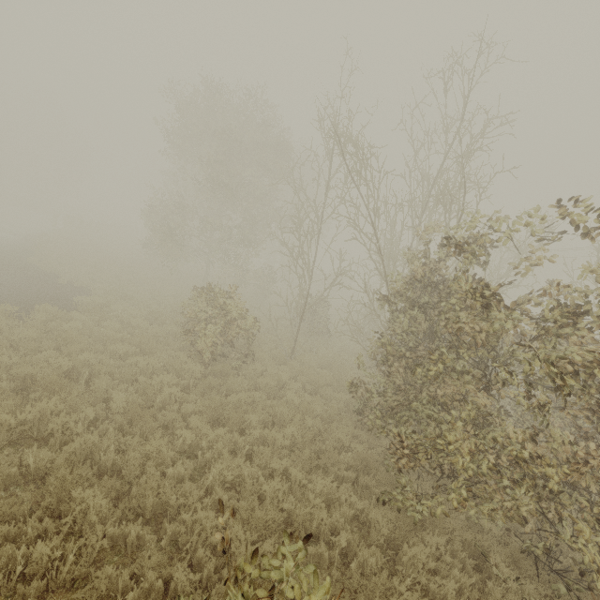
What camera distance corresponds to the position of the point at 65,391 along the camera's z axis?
7.33 metres

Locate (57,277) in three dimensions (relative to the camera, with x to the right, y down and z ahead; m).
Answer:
(-13.09, -1.19, 16.20)

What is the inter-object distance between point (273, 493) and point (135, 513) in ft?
7.59

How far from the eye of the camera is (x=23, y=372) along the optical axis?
701cm

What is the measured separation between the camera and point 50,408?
19.5 feet

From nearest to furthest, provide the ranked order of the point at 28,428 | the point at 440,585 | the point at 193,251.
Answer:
the point at 440,585 < the point at 28,428 < the point at 193,251

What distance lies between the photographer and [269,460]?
6.64 metres

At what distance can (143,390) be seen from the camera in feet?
26.6

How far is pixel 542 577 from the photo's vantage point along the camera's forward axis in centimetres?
551

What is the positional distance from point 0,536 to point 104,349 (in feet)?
20.1

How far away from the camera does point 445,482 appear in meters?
7.30

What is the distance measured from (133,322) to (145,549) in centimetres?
867

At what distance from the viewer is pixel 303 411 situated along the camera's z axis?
8.91 meters

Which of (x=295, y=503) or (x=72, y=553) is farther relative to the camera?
(x=295, y=503)

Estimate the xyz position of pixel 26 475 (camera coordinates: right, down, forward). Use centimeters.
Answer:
(-461, 297, 506)

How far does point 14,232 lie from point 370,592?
33.7 m

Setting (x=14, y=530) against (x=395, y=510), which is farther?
(x=395, y=510)

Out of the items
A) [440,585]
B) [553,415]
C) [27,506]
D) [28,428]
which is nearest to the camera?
[27,506]

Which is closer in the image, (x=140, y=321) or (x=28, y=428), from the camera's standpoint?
(x=28, y=428)

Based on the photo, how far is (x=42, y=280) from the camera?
49.5ft
